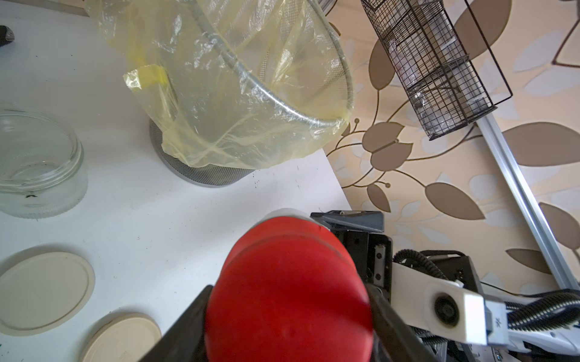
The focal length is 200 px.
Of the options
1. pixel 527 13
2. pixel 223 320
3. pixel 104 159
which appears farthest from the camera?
pixel 527 13

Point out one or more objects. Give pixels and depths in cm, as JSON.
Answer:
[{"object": "lid", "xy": [124, 343], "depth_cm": 26.2}]

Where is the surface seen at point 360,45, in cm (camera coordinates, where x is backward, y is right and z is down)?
(-63.0, 22.1, -39.5)

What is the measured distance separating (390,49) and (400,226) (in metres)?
0.509

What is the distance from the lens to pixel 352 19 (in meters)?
0.625

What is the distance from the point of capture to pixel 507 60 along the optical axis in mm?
448

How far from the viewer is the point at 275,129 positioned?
207mm

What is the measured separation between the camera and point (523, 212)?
1.558ft

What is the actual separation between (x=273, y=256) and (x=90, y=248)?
333 millimetres

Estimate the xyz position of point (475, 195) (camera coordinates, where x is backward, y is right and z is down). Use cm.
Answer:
(-54.7, 50.1, 3.5)

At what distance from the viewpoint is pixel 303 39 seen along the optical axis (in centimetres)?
33.9

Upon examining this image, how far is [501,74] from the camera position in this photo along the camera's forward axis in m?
0.447

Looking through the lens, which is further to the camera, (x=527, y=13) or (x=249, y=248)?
(x=527, y=13)

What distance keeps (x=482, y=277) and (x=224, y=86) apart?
813 mm

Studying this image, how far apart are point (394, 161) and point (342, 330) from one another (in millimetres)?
672

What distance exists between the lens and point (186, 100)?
0.615 feet

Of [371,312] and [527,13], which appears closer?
[371,312]

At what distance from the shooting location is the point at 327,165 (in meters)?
0.710
